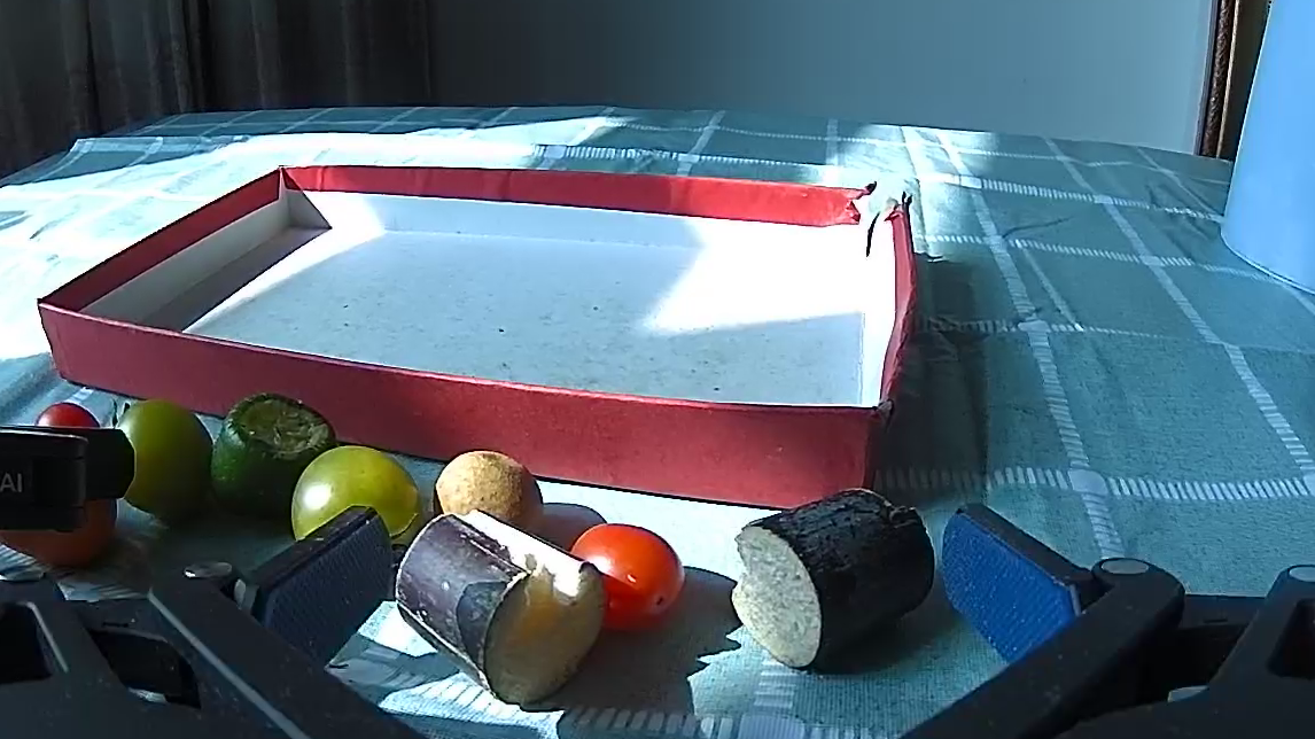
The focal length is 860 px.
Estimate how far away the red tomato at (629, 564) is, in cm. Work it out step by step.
Real span ≈ 2.5 cm
Edge pixels: (612, 523), (655, 622)
Apparent span = sqrt((655 - 612)^2 + (622 - 523)^2) = 108 px
Depth = focal length * real span / apparent span = 860 * 2.5 / 108 = 19.9 cm
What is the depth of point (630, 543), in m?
0.19
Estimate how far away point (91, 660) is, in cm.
6.1
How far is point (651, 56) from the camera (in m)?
1.26
